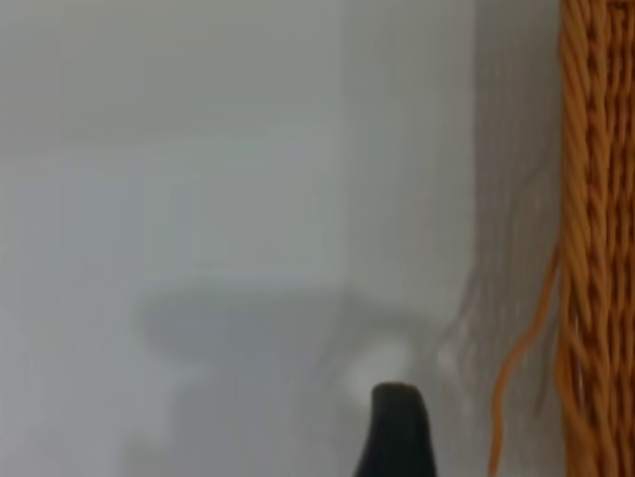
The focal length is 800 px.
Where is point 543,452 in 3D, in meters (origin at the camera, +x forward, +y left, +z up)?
(0.346, -0.098, -0.093)

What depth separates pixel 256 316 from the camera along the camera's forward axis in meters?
0.357

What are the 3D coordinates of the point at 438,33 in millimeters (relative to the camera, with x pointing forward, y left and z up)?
(390, -58, 99)

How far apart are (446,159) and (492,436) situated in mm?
127

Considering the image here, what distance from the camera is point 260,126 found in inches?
14.83

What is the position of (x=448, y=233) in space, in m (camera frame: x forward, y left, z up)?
(0.367, -0.060, 0.002)

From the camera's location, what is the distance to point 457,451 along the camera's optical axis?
0.346 m

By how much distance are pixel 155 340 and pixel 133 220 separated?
0.056 metres

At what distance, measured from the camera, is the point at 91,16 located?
386mm

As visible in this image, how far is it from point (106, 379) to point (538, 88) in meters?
0.239

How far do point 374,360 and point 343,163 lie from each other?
9.2 cm

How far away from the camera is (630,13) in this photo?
1.183 ft

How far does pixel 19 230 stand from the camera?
1.191 ft

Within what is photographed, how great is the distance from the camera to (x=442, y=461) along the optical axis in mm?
345

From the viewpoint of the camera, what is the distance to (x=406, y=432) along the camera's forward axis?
0.109 meters

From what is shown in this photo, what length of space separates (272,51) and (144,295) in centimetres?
13.0

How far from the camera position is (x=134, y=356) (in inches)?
13.84

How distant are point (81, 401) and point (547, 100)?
253 millimetres
